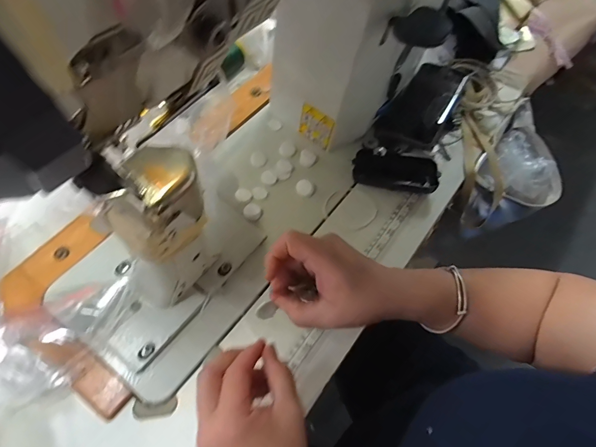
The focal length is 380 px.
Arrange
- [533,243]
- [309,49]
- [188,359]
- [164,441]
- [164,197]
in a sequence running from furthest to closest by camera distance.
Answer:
[533,243] > [309,49] > [188,359] > [164,441] > [164,197]

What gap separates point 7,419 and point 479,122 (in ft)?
2.199

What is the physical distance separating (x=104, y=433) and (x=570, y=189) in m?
1.889

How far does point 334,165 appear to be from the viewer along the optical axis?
0.524m

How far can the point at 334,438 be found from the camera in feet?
1.876

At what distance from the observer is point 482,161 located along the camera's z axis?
0.524 meters

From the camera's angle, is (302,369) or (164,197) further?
(302,369)

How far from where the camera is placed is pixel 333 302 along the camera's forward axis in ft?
0.996

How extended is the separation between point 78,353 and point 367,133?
44.9 centimetres

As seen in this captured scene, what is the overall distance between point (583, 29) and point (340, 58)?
59.9 centimetres

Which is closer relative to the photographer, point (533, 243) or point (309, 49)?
point (309, 49)

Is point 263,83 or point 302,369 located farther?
point 263,83

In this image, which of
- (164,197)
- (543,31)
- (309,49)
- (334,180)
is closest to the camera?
(164,197)

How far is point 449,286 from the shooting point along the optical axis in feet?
1.111

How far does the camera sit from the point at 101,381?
0.367m

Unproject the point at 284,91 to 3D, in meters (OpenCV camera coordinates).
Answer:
(-0.018, -0.177, 0.502)

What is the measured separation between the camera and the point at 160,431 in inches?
13.89

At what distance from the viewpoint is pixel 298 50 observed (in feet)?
1.446

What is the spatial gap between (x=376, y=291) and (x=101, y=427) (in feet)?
0.940

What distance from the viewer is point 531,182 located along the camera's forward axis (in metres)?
0.571

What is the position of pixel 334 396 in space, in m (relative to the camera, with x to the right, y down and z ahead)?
(0.058, 0.276, 0.599)

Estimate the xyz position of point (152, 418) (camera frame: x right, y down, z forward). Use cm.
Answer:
(-13.9, 18.6, 35.8)

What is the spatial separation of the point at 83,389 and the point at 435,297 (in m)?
0.344
